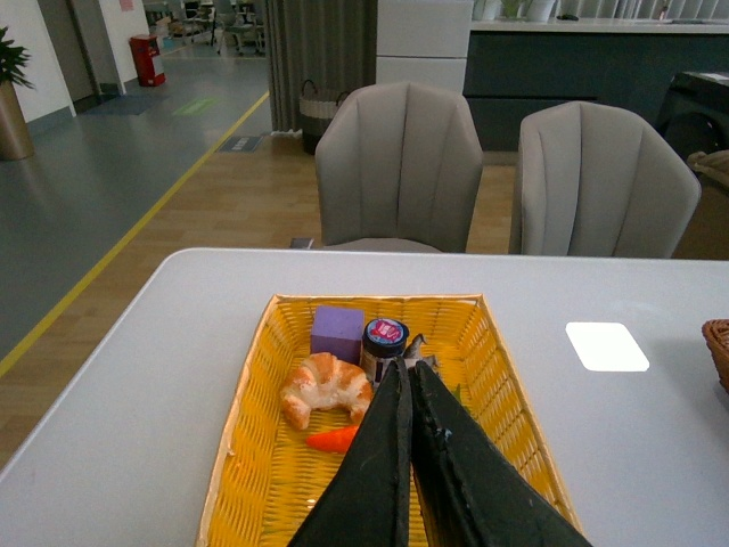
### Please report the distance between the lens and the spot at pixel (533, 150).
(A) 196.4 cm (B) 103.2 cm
(B)

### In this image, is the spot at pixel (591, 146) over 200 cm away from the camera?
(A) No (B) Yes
(A)

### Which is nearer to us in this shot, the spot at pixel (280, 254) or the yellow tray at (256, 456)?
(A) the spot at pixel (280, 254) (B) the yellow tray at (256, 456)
(B)

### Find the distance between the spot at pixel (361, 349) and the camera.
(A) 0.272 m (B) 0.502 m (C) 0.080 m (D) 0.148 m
(B)

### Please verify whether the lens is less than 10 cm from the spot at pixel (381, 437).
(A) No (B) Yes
(B)

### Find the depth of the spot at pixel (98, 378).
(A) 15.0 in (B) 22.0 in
(B)

